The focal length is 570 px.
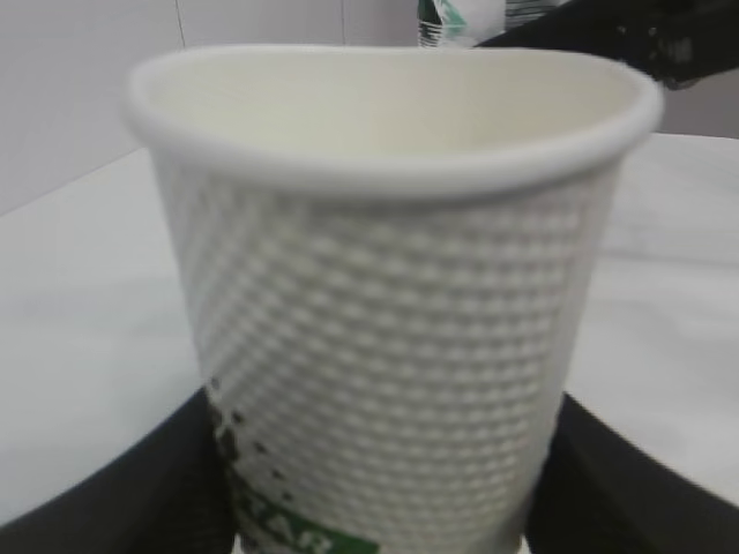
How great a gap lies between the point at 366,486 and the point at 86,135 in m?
0.539

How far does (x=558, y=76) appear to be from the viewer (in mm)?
110

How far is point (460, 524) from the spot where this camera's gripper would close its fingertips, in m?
0.039

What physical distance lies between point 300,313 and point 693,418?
249 millimetres

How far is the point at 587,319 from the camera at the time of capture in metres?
0.318

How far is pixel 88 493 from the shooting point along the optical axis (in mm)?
74

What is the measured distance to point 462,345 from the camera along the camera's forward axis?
65 millimetres

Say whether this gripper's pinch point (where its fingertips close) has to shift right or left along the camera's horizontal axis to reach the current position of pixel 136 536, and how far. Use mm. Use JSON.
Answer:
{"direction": "left", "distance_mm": 29}

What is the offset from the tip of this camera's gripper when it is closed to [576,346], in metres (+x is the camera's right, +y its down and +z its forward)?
(0.105, 0.014, 0.176)

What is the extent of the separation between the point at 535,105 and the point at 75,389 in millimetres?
253

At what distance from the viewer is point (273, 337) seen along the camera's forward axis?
2.56 inches

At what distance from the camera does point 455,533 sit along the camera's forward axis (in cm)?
8.5

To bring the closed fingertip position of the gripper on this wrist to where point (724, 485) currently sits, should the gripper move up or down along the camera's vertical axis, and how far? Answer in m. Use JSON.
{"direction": "down", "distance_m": 0.056}

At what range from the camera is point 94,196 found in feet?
1.581

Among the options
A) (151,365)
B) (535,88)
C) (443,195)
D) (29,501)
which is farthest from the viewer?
(151,365)

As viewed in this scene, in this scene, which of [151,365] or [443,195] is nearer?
[443,195]

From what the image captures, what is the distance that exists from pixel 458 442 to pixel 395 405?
12 mm

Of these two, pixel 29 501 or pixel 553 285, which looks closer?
pixel 553 285

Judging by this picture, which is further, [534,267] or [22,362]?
[22,362]

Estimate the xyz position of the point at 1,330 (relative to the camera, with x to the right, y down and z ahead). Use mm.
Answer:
(-203, 40, 316)

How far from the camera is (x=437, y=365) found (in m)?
0.065

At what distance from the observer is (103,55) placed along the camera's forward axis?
0.530 metres

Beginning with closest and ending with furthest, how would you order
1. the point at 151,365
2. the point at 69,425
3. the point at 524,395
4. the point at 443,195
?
1. the point at 443,195
2. the point at 524,395
3. the point at 69,425
4. the point at 151,365

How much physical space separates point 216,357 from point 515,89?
82 millimetres

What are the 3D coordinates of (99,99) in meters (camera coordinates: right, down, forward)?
(-0.252, -0.148, 0.534)

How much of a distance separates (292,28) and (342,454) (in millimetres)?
869

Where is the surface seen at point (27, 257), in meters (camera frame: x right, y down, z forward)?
(-0.233, 0.000, 0.389)
